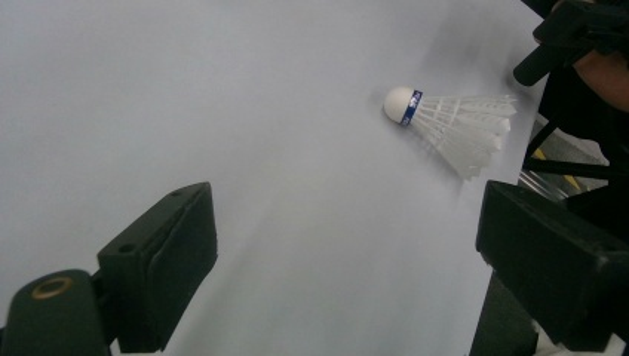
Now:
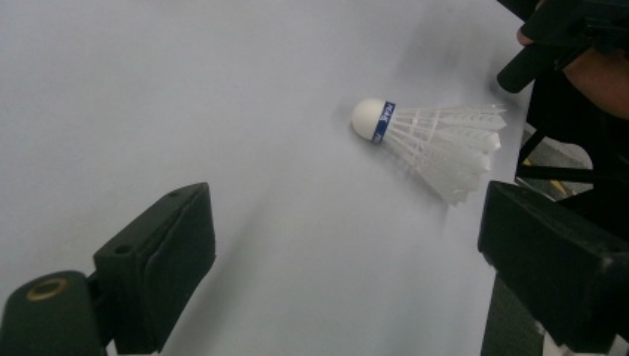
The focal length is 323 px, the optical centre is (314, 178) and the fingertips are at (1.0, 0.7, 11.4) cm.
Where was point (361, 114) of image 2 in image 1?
[393, 100]
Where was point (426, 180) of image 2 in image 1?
[445, 158]
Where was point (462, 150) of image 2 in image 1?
[477, 132]
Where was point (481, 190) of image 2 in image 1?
[491, 168]
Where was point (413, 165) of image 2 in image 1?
[434, 145]
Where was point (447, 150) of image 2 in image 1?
[465, 132]
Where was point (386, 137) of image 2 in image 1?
[413, 120]
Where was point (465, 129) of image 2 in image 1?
[481, 115]
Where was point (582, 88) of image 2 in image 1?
[590, 83]
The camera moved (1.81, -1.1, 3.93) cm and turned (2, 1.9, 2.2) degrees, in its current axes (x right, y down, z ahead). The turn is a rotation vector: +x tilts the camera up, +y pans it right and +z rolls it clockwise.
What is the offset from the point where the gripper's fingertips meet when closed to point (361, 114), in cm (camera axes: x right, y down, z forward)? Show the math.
Same point in image 1: (393, 100)
Lens distortion: small
Without the rotation = (393, 100) rotated by (-2, -1.9, -2.2) degrees = (378, 110)
Disparity in x = 378 − 361 = 17 px
Pixels from centre = 378 − 314 = 64 px
Depth = (focal length × move right − pixels from centre × move ahead) ÷ disparity = (323 × 1.81 − 64 × 3.93) ÷ 17 = (584.63 − 251.52) ÷ 17 = 333.11 ÷ 17 = 19.6 cm
Right of the camera = (x − centre x) × depth ÷ focal length = (361 − 314) × 19.6 ÷ 323 = 2.9 cm
Down from the camera = (y − centre y) × depth ÷ focal length = (114 − 178) × 19.6 ÷ 323 = -3.9 cm
From the fingertips = (right, down, depth) − fingertips = (2.9, -3.9, 19.6) − (1.0, 0.7, 11.4) = (1.9, -4.6, 8.2) cm
Is that point where the fingertips would close? no
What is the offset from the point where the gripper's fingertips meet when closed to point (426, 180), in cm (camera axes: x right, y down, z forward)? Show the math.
Same point in image 1: (445, 158)
Lens distortion: small
Without the rotation = (445, 158) rotated by (-2, -1.9, -2.2) degrees = (432, 165)
Disparity in y = 165 − 180 = -15 px
Pixels from centre = 165 − 178 = -13 px
Depth = (focal length × move down − pixels from centre × move ahead) ÷ disparity = (323 × (-1.1) − (-13) × 3.93) ÷ (-15) = (-355.3 − (-51.09)) ÷ (-15) = -304.21 ÷ (-15) = 20.3 cm
Right of the camera = (x − centre x) × depth ÷ focal length = (426 − 314) × 20.3 ÷ 323 = 7.0 cm
Down from the camera = (y − centre y) × depth ÷ focal length = (180 − 178) × 20.3 ÷ 323 = 0.1 cm
From the fingertips = (right, down, depth) − fingertips = (7.0, 0.1, 20.3) − (1.0, 0.7, 11.4) = (6.0, -0.6, 8.9) cm
Is that point where the fingertips would close? no
